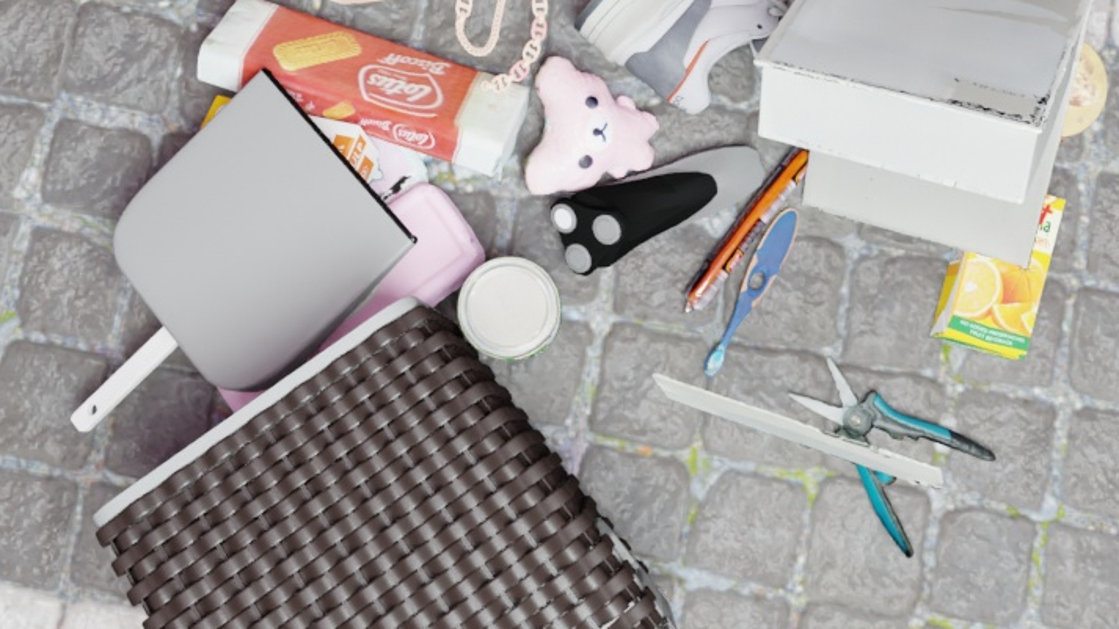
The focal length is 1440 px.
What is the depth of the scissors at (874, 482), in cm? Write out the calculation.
Edge pixels: (827, 360), (911, 557)
Actual size across the view ≈ 15.0 cm
Size in pixels = √((911 − 827)² + (557 − 360)²) = 214 px
Distance = focal length × actual size / size in pixels = 1440 × 15.0 / 214 = 100.9 cm
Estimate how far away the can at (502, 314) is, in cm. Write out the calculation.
Edge pixels: (455, 309), (561, 308)
Actual size across the view ≈ 7.1 cm
Size in pixels = √((561 − 455)² + (309 − 308)²) = 106 px
Distance = focal length × actual size / size in pixels = 1440 × 7.1 / 106 = 96.5 cm
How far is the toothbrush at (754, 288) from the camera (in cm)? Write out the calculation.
Edge pixels: (790, 208), (713, 377)
Actual size across the view ≈ 13.1 cm
Size in pixels = √((790 − 713)² + (377 − 208)²) = 186 px
Distance = focal length × actual size / size in pixels = 1440 × 13.1 / 186 = 101.4 cm
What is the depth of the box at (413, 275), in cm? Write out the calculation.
Edge pixels: (398, 148), (235, 412)
Actual size across the view ≈ 21.3 cm
Size in pixels = √((398 − 235)² + (412 − 148)²) = 310 px
Distance = focal length × actual size / size in pixels = 1440 × 21.3 / 310 = 98.9 cm
